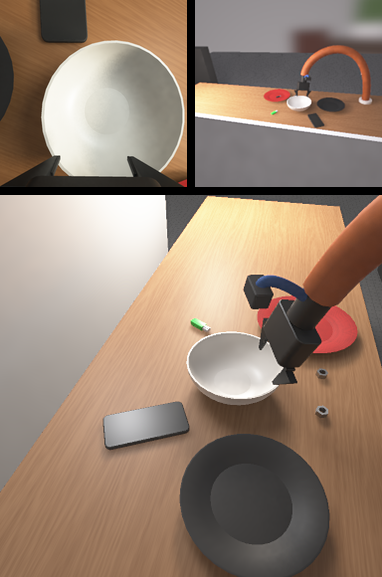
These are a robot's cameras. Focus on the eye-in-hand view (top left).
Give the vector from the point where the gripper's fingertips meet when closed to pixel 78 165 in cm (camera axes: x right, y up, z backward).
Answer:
(-1.8, -2.4, -3.1)

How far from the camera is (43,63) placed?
0.21 m

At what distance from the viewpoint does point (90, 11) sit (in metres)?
0.23

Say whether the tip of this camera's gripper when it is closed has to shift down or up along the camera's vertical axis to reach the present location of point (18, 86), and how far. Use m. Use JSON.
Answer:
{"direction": "up", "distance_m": 0.076}

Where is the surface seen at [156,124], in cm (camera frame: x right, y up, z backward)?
(9.4, -4.7, -21.5)

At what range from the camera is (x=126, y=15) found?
0.24 m

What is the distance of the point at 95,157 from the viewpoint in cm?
20.1

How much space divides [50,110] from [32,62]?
0.08 metres

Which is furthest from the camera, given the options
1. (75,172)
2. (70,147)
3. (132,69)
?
(132,69)

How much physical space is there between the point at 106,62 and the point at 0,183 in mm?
221

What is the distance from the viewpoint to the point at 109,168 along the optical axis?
194 mm

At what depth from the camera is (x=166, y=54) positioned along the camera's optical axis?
0.831 feet

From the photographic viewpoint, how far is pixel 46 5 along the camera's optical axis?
21.2 cm

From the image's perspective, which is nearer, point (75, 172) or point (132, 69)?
point (75, 172)

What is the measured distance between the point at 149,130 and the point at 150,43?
0.15 metres

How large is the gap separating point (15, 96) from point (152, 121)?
20.5cm

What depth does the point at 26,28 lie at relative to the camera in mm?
213

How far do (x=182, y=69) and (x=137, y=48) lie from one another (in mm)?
128

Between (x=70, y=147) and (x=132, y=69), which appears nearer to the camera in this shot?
(x=70, y=147)

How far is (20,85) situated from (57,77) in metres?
0.07

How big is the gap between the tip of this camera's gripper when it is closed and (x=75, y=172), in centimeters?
3.7

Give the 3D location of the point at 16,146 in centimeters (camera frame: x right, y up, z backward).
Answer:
(-10.7, -7.3, -20.0)

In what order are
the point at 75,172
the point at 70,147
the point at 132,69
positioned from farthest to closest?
the point at 132,69, the point at 70,147, the point at 75,172

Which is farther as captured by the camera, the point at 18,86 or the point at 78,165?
the point at 18,86

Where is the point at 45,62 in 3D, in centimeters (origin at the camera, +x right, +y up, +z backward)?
(-7.1, 4.6, -21.5)

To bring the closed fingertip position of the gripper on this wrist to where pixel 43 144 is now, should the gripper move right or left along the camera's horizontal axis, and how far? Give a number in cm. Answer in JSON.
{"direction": "left", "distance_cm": 7.3}

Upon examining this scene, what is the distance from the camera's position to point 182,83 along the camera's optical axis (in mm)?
255
